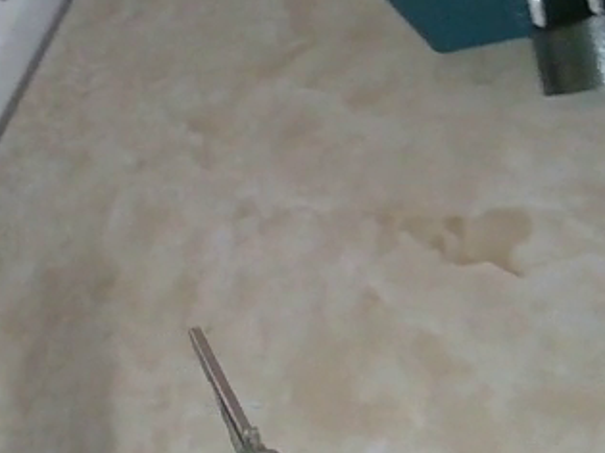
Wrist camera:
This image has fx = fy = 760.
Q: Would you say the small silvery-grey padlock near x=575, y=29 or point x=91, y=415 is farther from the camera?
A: Point x=91, y=415
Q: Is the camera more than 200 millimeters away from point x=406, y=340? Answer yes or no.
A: Yes
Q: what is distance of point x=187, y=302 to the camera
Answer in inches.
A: About 16.2 inches
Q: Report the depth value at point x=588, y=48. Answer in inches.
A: About 11.3 inches
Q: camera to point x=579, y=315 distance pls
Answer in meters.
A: About 0.269 meters
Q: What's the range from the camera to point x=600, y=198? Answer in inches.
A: About 11.1 inches
